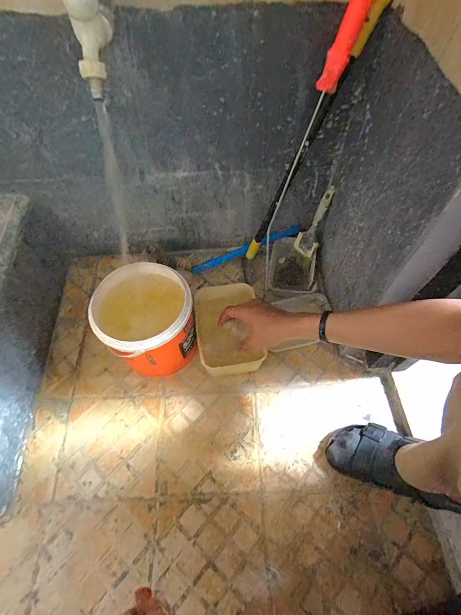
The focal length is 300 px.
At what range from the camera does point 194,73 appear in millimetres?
547

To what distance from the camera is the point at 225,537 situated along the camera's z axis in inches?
20.37

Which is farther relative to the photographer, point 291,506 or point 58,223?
point 58,223

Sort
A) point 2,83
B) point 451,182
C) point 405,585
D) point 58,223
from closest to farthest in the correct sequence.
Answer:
1. point 451,182
2. point 405,585
3. point 2,83
4. point 58,223

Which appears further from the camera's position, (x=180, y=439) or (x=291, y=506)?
(x=180, y=439)

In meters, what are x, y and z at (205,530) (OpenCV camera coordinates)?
(-0.046, 0.407, 0.525)

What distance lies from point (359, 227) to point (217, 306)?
0.340 meters

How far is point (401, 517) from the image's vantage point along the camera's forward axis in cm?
52.3

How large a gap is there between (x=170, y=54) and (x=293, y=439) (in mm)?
718

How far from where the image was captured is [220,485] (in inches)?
22.24

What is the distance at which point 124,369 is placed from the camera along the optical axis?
69.1 centimetres

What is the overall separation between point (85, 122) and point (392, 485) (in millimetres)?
851

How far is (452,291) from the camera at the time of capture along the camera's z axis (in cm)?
41.3

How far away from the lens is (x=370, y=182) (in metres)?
0.532

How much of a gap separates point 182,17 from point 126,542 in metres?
0.860

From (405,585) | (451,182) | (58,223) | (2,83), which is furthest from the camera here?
(58,223)

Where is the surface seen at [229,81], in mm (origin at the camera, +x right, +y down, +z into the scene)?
(-2, -388, 557)

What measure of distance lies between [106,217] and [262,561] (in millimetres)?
794

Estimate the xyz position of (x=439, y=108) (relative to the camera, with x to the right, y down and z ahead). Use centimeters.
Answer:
(23.7, -22.4, 36.4)

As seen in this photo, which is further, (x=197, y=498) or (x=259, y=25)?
(x=197, y=498)

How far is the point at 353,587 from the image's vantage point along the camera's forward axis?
475mm

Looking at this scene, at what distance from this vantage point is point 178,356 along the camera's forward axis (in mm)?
646

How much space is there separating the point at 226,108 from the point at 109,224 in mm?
380
